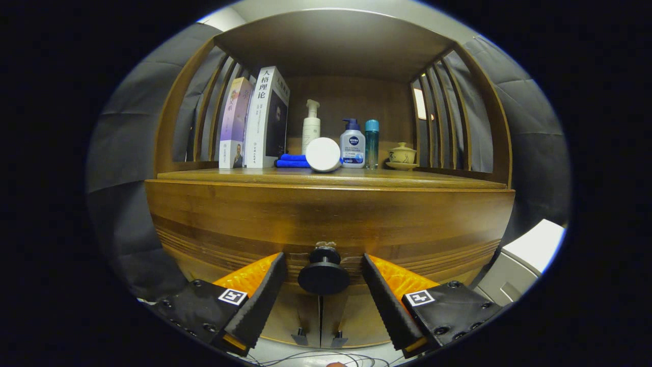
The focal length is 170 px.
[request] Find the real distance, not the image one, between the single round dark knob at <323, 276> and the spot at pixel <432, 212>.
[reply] About 12.0 centimeters.
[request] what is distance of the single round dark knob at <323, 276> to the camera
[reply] About 11.2 centimeters.
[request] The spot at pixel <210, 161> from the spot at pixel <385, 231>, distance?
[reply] About 36.6 centimeters.
